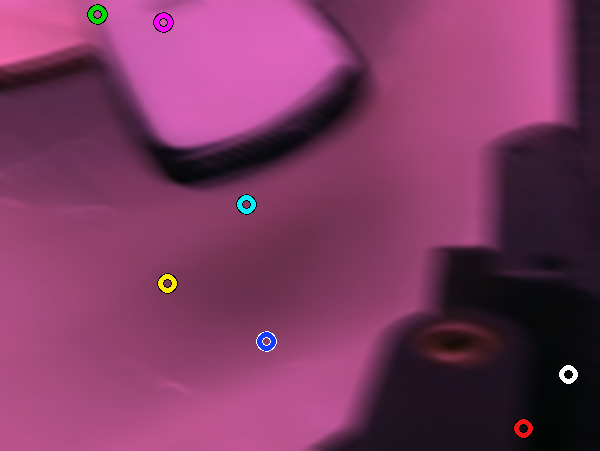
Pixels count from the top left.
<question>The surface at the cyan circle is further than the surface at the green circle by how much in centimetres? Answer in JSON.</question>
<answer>{"value_cm": 7.7}</answer>
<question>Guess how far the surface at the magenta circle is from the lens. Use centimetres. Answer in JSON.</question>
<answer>{"value_cm": 7.7}</answer>
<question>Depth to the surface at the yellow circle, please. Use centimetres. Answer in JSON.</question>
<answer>{"value_cm": 15.8}</answer>
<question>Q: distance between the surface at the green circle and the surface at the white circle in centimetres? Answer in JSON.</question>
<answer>{"value_cm": 5.2}</answer>
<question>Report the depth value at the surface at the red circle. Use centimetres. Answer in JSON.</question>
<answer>{"value_cm": 6.2}</answer>
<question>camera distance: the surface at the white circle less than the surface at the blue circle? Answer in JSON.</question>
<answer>{"value": true}</answer>
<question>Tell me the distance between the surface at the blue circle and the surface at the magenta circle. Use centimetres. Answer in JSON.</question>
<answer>{"value_cm": 8.1}</answer>
